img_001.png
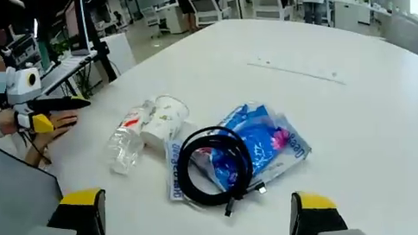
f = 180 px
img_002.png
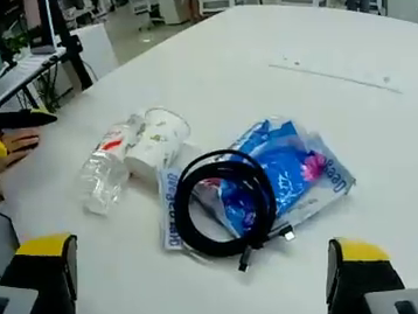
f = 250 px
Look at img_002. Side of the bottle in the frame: left.
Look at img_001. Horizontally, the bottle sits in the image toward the left.
